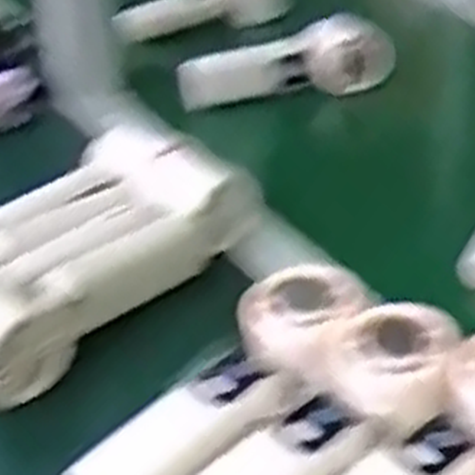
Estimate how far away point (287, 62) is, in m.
0.891
